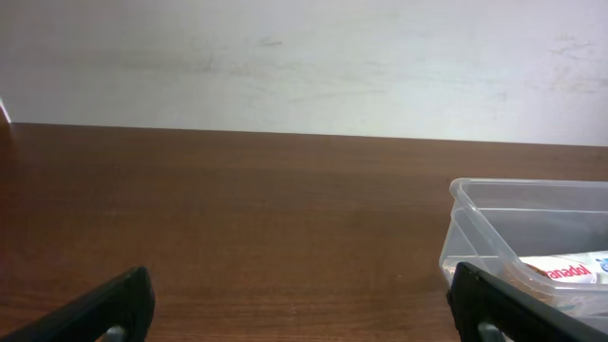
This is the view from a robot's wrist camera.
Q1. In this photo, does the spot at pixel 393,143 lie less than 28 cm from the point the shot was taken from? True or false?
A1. false

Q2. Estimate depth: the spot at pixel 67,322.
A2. around 6.2 cm

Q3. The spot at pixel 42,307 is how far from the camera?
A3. around 26.5 cm

